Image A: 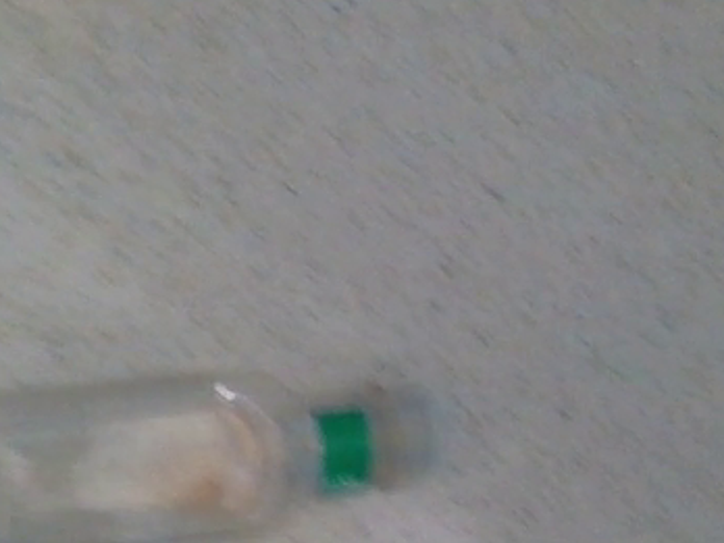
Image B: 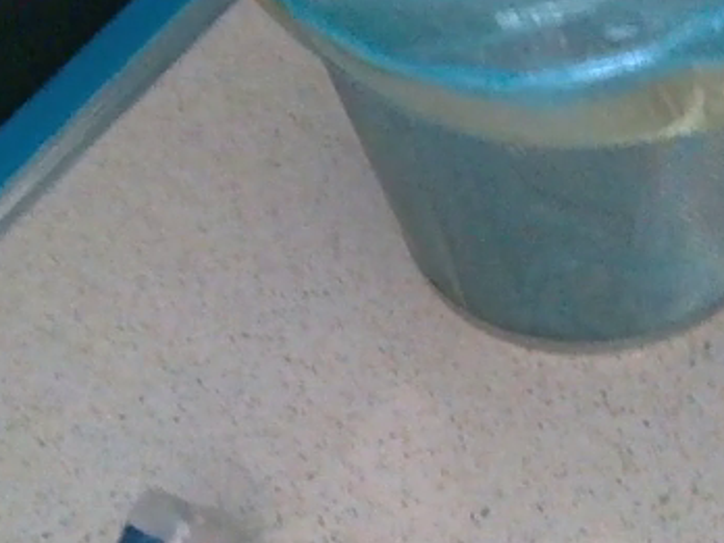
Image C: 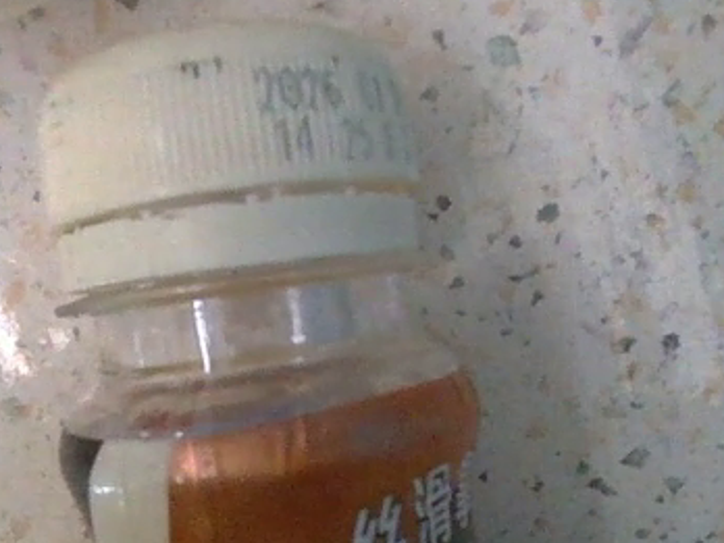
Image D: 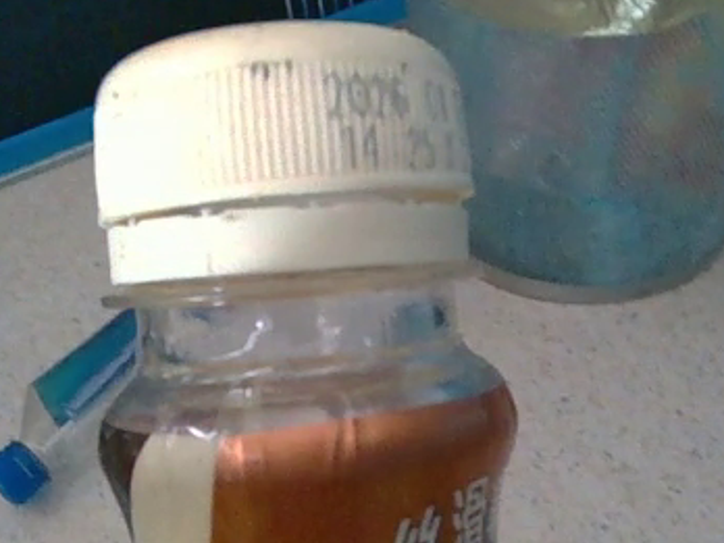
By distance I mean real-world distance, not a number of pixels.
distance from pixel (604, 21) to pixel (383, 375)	36 cm
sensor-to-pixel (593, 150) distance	45 cm
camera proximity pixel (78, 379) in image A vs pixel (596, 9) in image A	Pixel (78, 379) in image A
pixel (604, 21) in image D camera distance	39 cm
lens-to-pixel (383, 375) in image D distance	6 cm
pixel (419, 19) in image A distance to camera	39 cm
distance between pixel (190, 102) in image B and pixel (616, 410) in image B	37 cm
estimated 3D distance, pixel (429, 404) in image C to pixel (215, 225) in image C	2 cm
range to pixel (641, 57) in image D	40 cm
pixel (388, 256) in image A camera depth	35 cm
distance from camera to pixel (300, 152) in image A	35 cm
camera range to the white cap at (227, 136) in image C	7 cm
